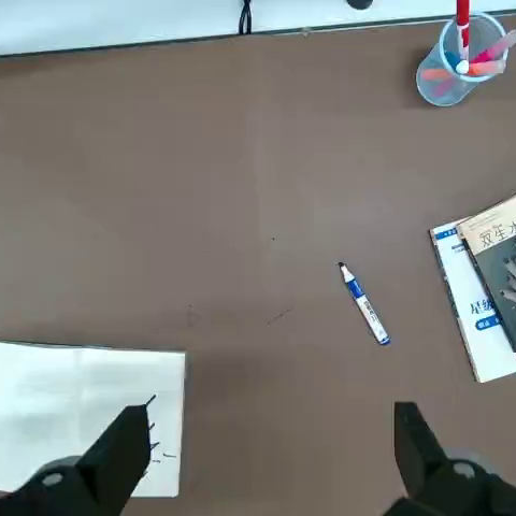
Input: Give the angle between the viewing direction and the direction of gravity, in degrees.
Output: 4
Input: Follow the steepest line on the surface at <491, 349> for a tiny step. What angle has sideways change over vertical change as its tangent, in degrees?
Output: 89
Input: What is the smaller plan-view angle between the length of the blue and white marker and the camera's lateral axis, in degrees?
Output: 61
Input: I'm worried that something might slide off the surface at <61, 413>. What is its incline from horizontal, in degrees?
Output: 1
